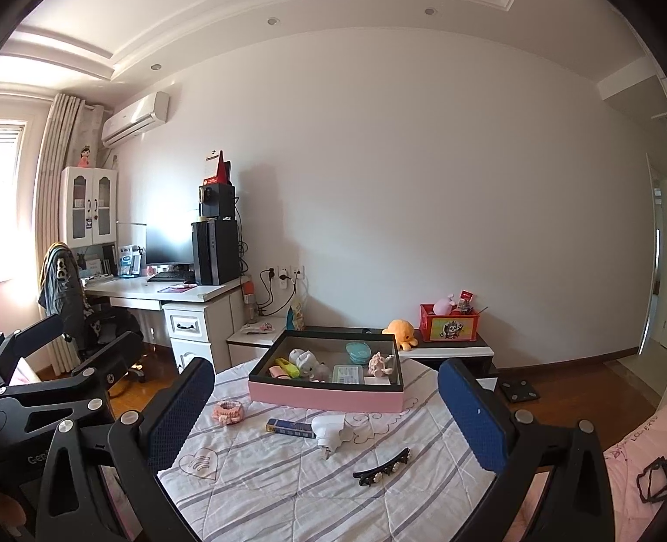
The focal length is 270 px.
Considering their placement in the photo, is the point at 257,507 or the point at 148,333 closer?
the point at 257,507

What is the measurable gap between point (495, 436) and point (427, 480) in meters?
0.304

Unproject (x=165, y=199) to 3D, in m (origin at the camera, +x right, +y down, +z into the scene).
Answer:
(-1.322, -0.588, 1.771)

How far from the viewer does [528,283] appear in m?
1.490

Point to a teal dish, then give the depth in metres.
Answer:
(356,350), 0.604 metres

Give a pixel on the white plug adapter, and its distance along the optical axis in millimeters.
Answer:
(329,430), 335 millimeters

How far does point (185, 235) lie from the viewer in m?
1.605

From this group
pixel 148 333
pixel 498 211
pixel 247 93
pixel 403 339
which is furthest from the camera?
pixel 148 333

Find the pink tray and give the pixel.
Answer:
(325, 396)

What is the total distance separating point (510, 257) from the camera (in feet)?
4.901

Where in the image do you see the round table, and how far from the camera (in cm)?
(286,500), 23.3 cm

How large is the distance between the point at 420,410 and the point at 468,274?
4.451ft

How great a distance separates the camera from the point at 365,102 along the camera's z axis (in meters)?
1.504

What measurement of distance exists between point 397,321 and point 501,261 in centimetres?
84.2

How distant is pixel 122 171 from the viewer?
182.1 cm

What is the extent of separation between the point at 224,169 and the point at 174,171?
25.83 inches

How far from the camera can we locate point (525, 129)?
1.355 metres

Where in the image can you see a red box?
[449, 328]

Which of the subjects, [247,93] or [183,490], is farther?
[247,93]

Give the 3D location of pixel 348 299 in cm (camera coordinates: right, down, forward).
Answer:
(9.1, 17.9, 167.1)

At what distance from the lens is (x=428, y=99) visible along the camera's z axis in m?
1.442

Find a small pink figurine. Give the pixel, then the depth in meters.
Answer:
(379,364), 0.507 meters

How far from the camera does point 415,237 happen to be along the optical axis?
5.155ft
